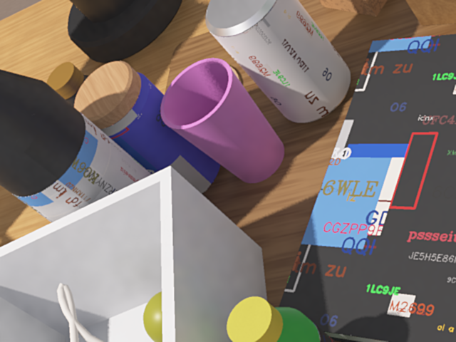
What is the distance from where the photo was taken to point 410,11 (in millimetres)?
735

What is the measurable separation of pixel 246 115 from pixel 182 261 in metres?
0.154

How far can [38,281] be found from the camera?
0.687m

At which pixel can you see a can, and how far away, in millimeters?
(282, 55), 668 millimeters

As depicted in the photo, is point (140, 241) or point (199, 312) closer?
point (199, 312)

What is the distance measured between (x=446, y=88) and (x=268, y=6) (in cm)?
14.2

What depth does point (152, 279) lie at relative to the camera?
2.279 feet

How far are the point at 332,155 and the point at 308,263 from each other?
9.0cm

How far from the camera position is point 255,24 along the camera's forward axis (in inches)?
25.32

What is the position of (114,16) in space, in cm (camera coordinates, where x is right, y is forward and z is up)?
(-11.7, 92.5, 16.0)

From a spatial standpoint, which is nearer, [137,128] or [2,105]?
[2,105]

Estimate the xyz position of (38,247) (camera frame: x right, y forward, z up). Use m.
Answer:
(-0.138, 0.654, -0.056)

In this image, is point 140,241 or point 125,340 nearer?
point 140,241

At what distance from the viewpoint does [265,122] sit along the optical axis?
0.705 m

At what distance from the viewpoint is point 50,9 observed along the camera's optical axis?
1087 millimetres

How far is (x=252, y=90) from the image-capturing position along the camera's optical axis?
793mm

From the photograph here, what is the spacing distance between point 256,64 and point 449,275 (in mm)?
217

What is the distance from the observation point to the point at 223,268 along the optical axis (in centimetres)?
61.4
